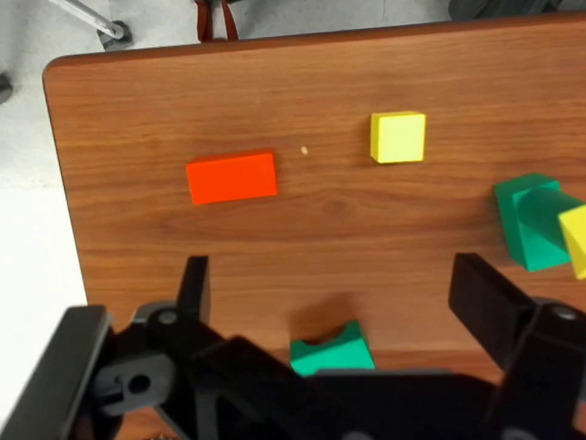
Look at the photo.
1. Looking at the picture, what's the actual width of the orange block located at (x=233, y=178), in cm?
3.1 cm
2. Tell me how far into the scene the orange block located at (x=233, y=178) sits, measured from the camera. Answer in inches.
11.8 in
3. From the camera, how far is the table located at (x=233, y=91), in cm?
32.1 cm
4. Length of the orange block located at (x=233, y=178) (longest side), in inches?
2.4 in
